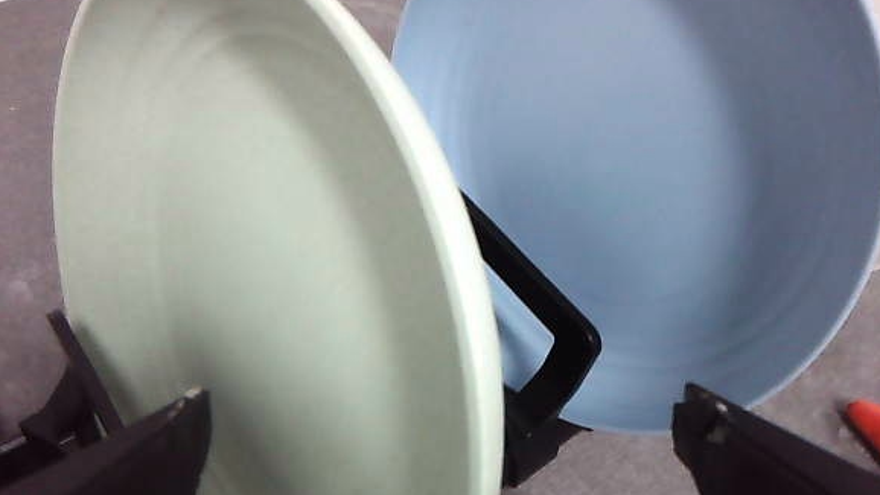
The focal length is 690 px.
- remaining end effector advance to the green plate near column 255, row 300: 7.2 centimeters
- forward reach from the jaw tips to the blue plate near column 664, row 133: 13.7 centimeters
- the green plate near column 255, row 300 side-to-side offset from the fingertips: Left 5.6 centimeters
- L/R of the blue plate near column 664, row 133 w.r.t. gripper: Right
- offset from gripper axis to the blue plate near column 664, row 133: Right 7.9 centimeters; up 3.1 centimeters
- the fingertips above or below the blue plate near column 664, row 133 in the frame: Below
